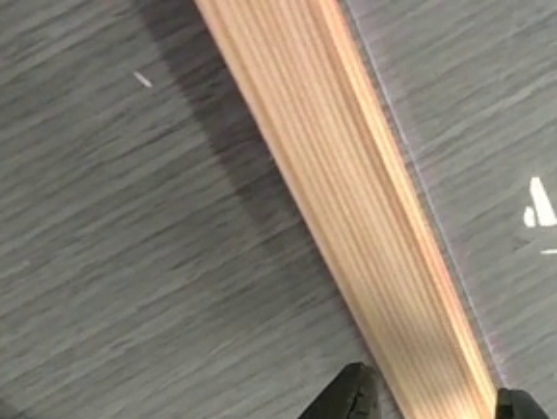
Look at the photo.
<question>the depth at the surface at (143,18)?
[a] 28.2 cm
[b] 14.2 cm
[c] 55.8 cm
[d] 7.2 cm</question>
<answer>b</answer>
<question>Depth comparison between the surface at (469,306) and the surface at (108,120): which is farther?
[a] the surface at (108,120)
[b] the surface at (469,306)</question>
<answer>b</answer>
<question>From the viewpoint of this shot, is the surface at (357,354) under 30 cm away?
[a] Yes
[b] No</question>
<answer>a</answer>
